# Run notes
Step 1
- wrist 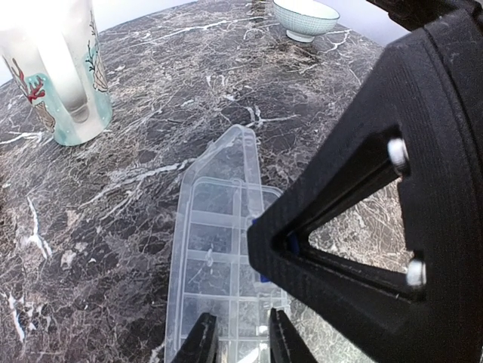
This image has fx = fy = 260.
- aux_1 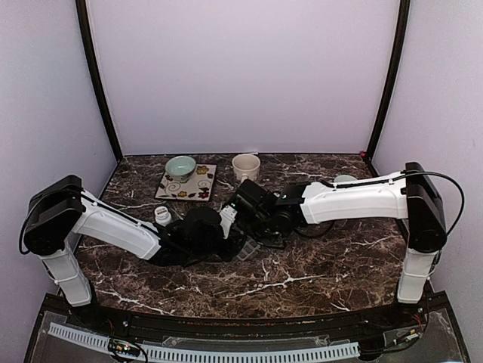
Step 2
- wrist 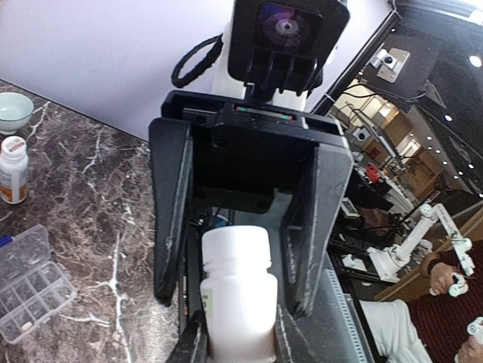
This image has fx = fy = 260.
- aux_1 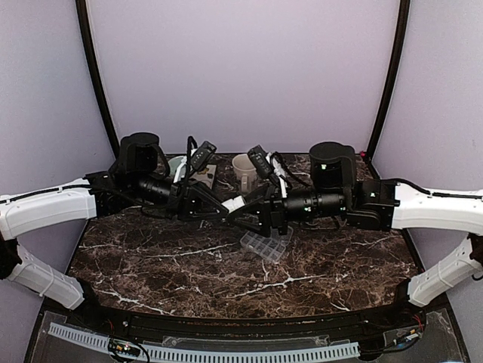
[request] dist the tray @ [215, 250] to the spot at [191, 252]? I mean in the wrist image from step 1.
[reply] 1.7 centimetres
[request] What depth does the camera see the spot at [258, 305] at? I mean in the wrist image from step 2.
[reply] 7.8 centimetres
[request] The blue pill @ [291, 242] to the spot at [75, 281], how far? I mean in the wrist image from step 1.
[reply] 16.3 centimetres
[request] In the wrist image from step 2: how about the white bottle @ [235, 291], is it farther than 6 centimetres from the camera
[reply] yes
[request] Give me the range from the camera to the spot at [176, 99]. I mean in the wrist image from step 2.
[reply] 13.6 centimetres
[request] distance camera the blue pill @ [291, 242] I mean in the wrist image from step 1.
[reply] 8.1 centimetres
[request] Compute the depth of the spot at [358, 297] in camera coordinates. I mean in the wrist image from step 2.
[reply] 71.6 centimetres
